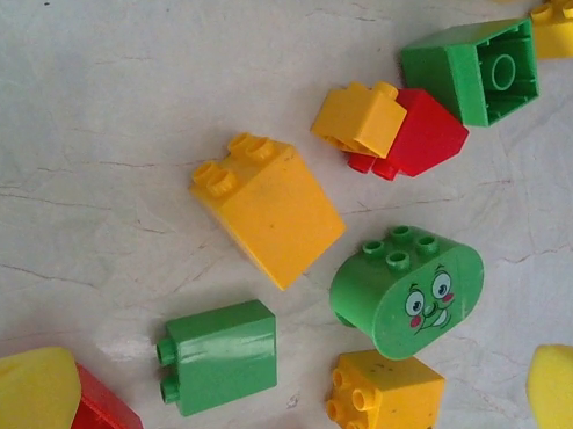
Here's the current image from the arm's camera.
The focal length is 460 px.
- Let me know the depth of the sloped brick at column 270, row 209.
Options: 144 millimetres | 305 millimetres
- 144 millimetres
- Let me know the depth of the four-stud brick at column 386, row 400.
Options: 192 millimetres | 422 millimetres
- 192 millimetres
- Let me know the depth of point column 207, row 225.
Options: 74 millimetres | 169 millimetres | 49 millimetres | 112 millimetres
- 169 millimetres
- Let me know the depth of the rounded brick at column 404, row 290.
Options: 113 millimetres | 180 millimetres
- 180 millimetres
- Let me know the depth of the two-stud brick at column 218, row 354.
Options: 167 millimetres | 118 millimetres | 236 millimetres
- 167 millimetres
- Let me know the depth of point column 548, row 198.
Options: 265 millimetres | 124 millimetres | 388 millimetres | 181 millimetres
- 265 millimetres
